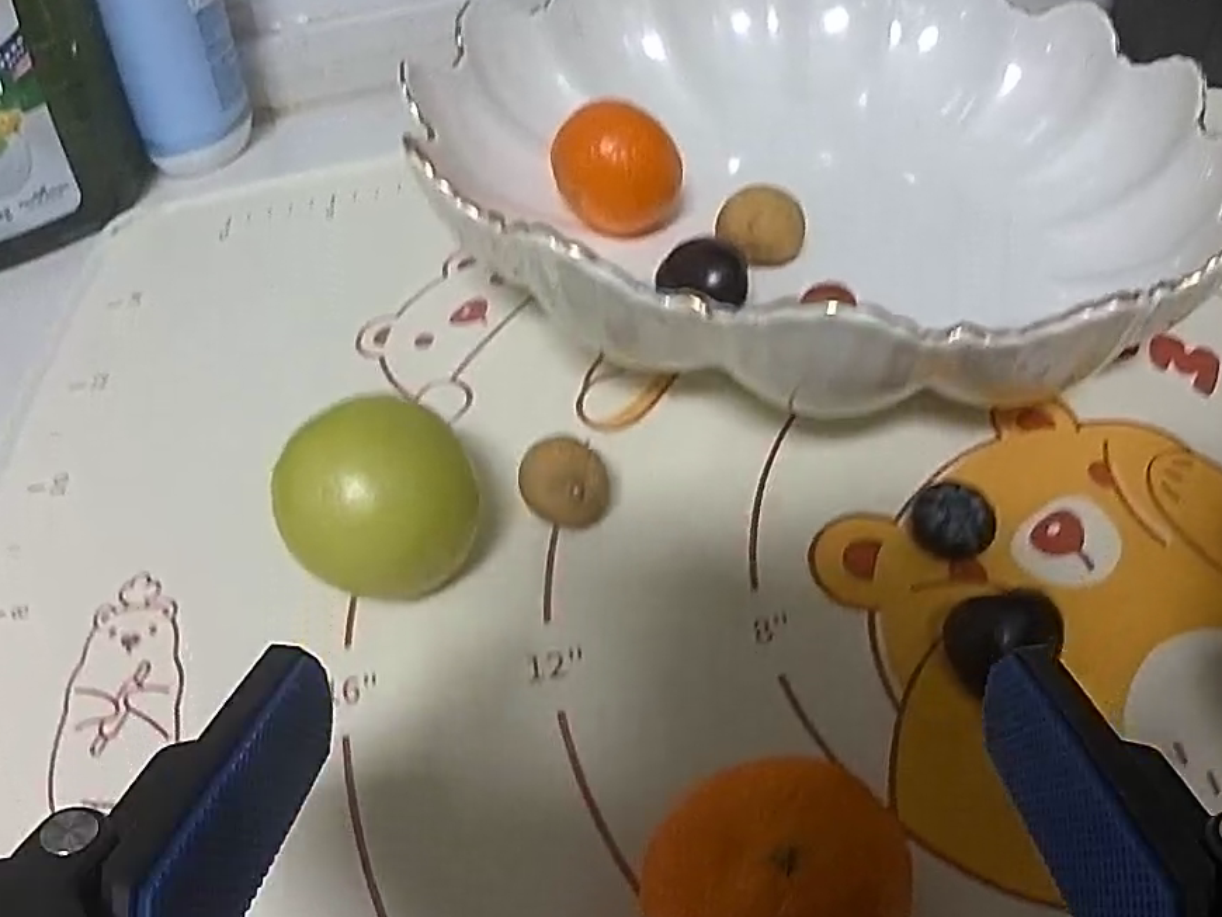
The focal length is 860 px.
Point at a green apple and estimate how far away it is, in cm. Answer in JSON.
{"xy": [377, 497], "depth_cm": 17.6}
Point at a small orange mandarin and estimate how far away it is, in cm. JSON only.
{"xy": [615, 167], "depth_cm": 26.7}
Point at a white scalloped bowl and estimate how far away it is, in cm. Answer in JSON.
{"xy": [950, 122], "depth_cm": 34.0}
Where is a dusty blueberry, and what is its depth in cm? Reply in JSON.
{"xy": [953, 518], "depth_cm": 19.8}
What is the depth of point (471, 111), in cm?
28.7
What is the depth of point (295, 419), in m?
0.248
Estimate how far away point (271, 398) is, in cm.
25.5
